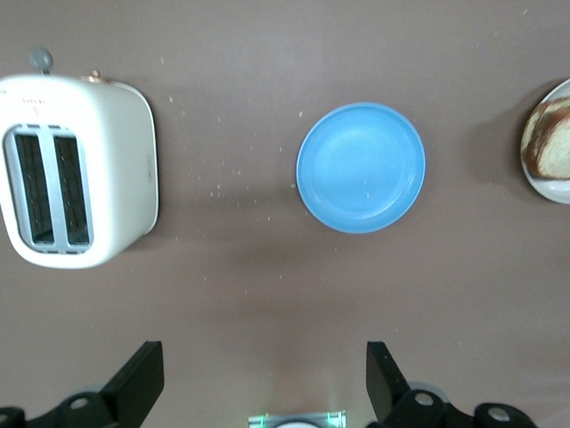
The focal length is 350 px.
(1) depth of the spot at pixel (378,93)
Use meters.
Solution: Estimated at 0.521 m.
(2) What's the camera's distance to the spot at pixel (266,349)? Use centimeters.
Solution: I'd say 64.2 cm.
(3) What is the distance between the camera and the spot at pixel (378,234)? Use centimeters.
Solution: It's roughly 58.2 cm from the lens.
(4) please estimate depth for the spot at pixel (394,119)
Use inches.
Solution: Somewhere near 20.3 in.
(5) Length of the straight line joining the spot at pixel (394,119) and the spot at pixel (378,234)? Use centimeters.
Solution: I get 18.6 cm.
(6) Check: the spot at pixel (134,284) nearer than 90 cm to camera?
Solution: Yep
